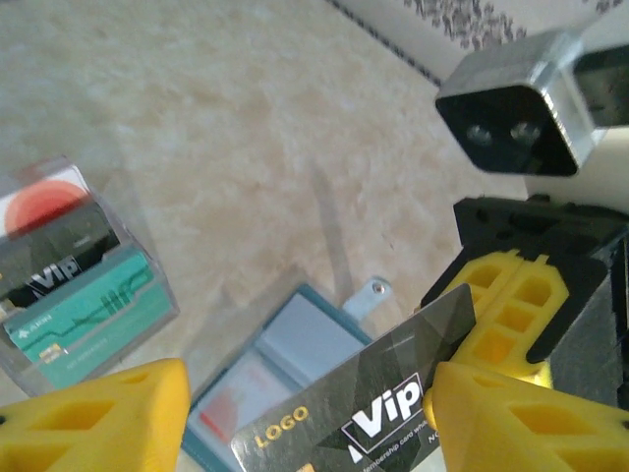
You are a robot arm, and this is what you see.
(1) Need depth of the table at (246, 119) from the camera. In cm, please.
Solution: About 43.8 centimeters from the camera.
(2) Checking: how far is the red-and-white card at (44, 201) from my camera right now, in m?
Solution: 0.246 meters.
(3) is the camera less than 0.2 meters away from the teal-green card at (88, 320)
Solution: no
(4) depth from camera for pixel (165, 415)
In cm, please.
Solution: The camera is 7.8 centimeters from pixel (165, 415).
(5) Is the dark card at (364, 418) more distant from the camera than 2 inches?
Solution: yes
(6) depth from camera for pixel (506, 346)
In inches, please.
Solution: About 4.7 inches.
